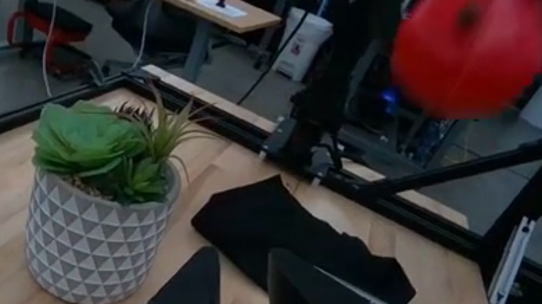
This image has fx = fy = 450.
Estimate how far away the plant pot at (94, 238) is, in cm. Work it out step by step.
True size ≈ 12.5 cm
Edges: (27, 234), (164, 234)
Apparent size = 164 - 27 = 137 px
Depth = focal length * true size / apparent size = 450 * 12.5 / 137 = 41.1 cm
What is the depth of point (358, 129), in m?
3.567
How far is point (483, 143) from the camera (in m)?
3.852
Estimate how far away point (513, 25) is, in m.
0.183
